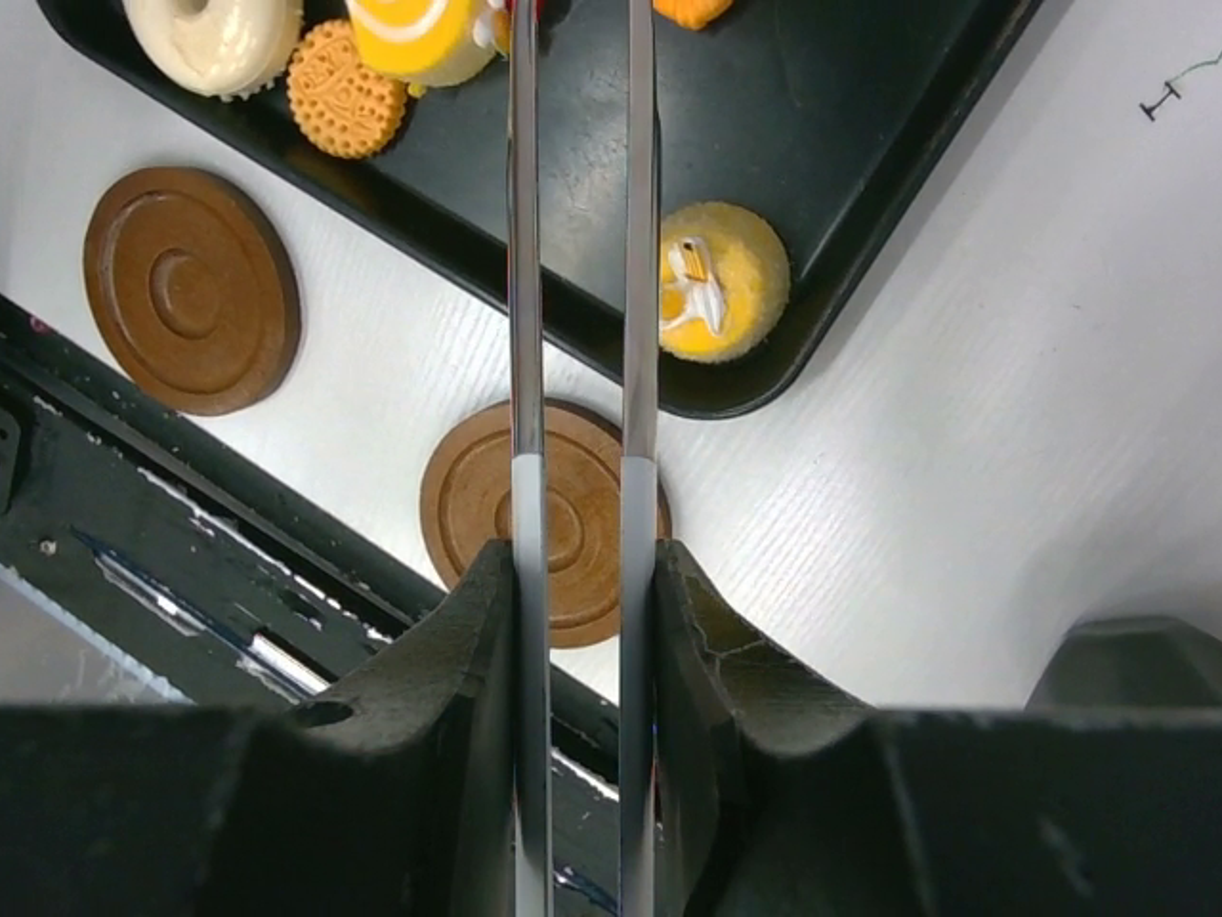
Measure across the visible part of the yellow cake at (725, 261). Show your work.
True size: about 5.2 cm
Opposite edges: (725, 203), (725, 360)
Size in the image = 360 - 203 = 157 px
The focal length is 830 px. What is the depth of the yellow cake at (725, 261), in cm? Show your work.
Depth = focal length * true size / size in the image = 830 * 5.2 / 157 = 27.5 cm
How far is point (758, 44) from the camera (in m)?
0.27
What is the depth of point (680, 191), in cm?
29.2
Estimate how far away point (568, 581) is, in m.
0.35
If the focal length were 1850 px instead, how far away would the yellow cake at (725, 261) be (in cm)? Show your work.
Depth = focal length * true size / size in the image = 1850 * 5.2 / 157 = 61.3 cm
